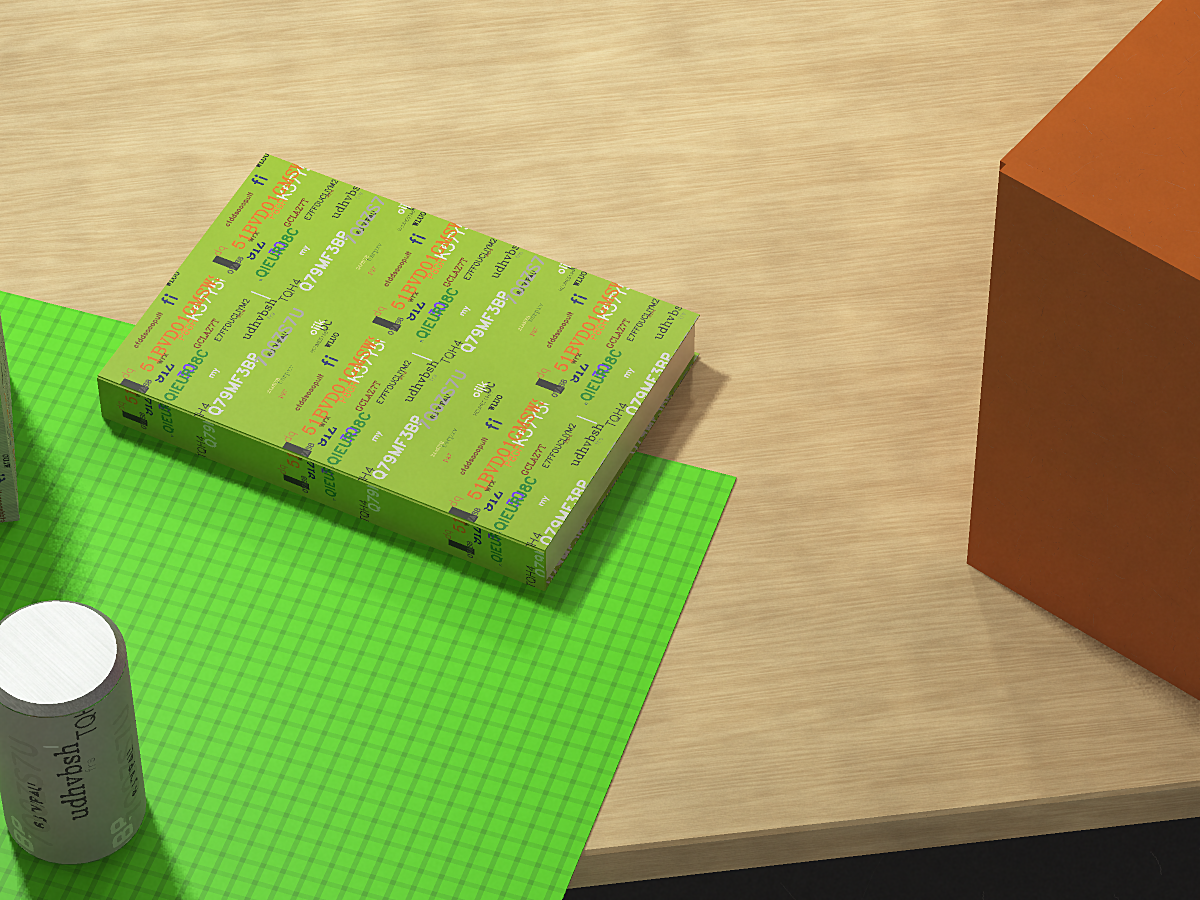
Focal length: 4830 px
<question>Can you tell me which is farther away, the spot at (x=1162, y=216) or the spot at (x=887, y=346)?</question>
<answer>spot at (x=887, y=346)</answer>
<question>The can at pixel (x=68, y=734) — depth in meters?</question>
<answer>2.15</answer>
<question>Give me the range from the camera to the spot at (x=822, y=46). (Unit: meters)</question>
<answer>2.58</answer>
<question>Does the book at pixel (x=401, y=369) fall at a range of less than 5 m from the camera? Yes or no?</question>
<answer>yes</answer>
<question>Could you estimate how far the spot at (x=651, y=379) is from the camera in meters?</question>
<answer>2.38</answer>
